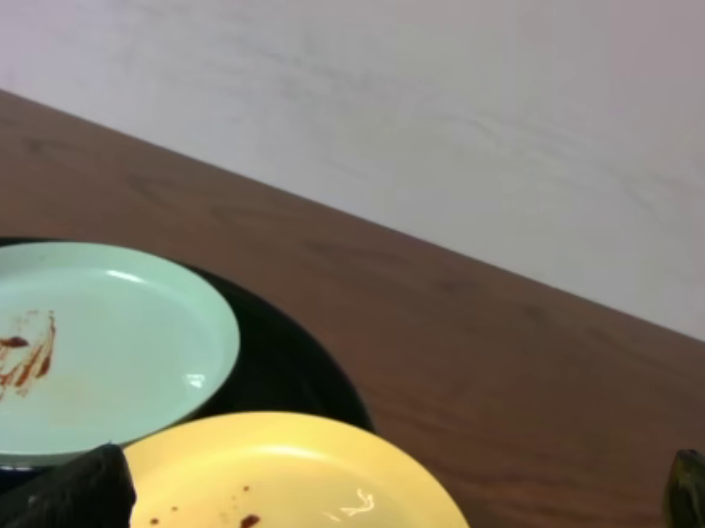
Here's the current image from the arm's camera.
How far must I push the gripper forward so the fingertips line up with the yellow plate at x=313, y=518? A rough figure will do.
Roughly 110 millimeters.
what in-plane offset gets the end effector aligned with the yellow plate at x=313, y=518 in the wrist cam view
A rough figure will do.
Left: 36 millimeters / down: 123 millimeters.
